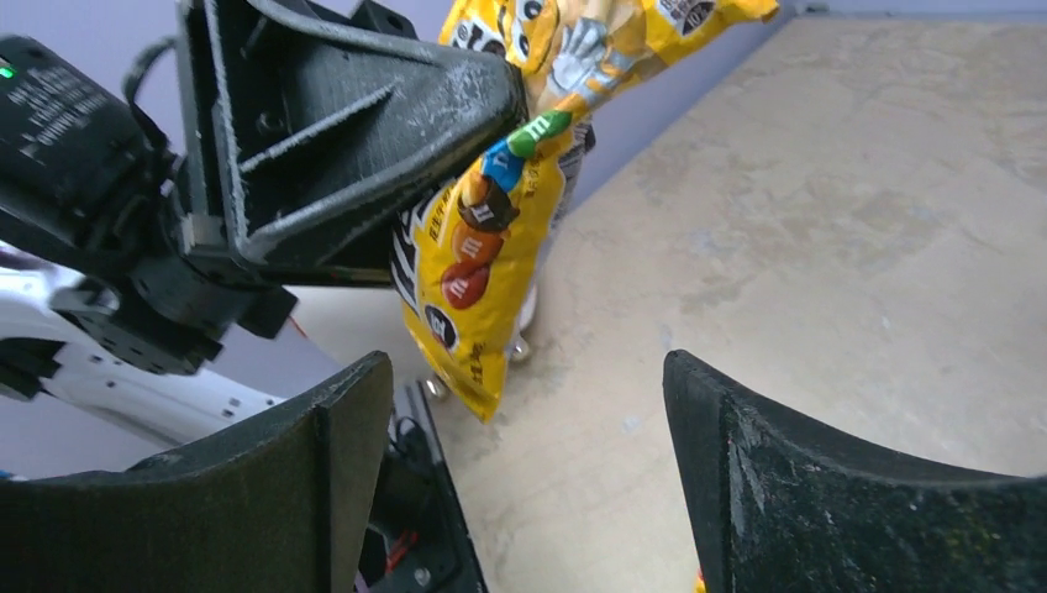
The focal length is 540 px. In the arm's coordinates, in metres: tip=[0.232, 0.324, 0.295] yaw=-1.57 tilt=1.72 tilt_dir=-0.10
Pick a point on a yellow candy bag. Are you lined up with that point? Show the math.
Yellow candy bag: pixel (587, 46)
Where the gripper would land if lowered straight down: (527, 360)
Offset right in the picture ≈ 0.055 m
Offset up in the picture ≈ 0.000 m
Picture right, in the arm's axes = (cos(yaw), sin(yaw)) = (cos(-1.57), sin(-1.57)) = (0.001, -1.000)
Picture up, in the arm's axes = (-sin(yaw), cos(yaw)) = (1.000, 0.001)
Move = offset right × picture right + offset up × picture up = 0.055 × (0.001, -1.000) + 0.000 × (1.000, 0.001) = (0.000, -0.055) m
Target = tip + move = (0.232, 0.324) + (0.000, -0.055) = (0.232, 0.269) m
Distance to move = √(0.000² + (-0.055)²) = 0.055 m
Lined up (within 0.02 m)? 0.055 ≥ 0.02, so no
